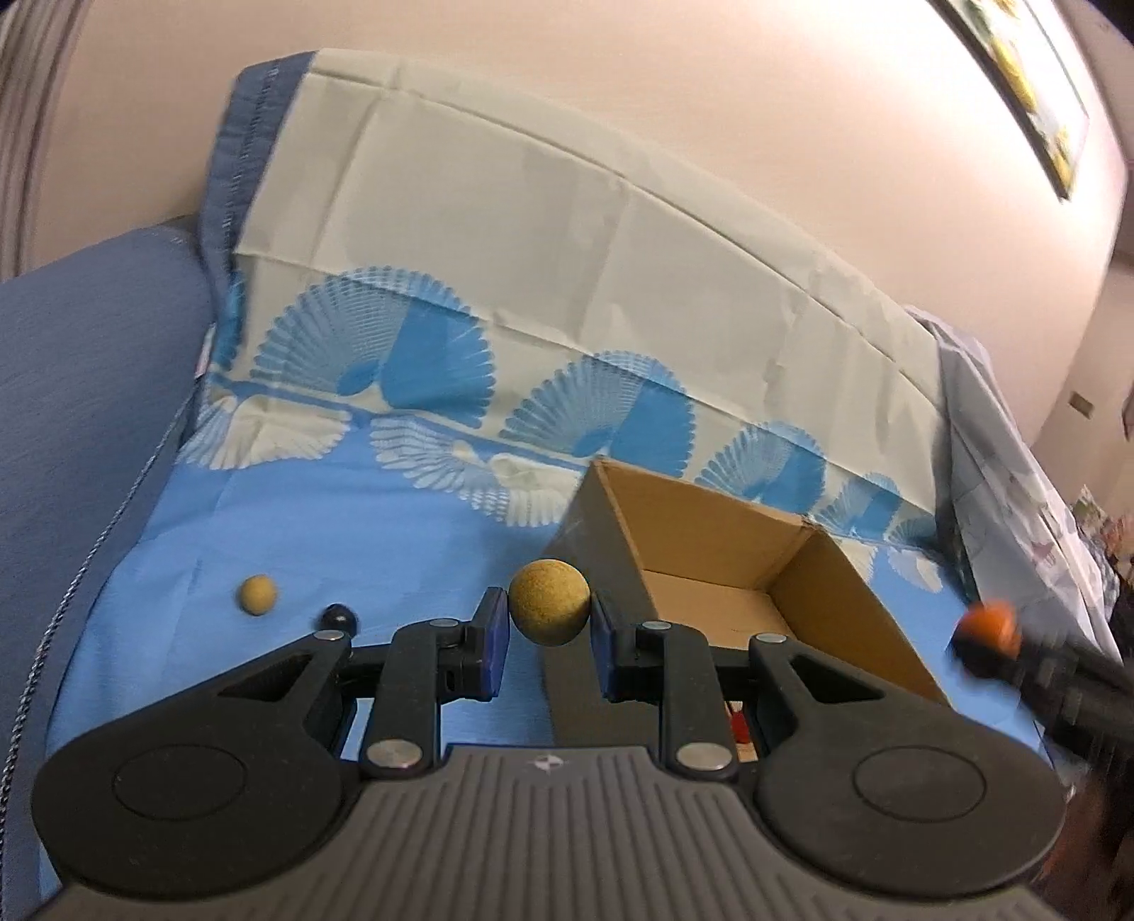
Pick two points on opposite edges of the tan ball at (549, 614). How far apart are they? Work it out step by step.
Real size ≈ 2.5 cm
Edges: (549, 559), (549, 645)
Size in pixels = 645 - 559 = 86 px
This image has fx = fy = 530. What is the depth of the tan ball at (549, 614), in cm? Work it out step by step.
Distance from the camera = focal length × real size / size in pixels = 530 × 2.5 / 86 = 15.4 cm
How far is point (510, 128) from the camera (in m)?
0.50
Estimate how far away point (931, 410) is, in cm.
88.7
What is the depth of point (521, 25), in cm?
53.2
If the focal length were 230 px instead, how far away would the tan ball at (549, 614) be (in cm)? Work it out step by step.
Distance from the camera = focal length × real size / size in pixels = 230 × 2.5 / 86 = 6.7 cm
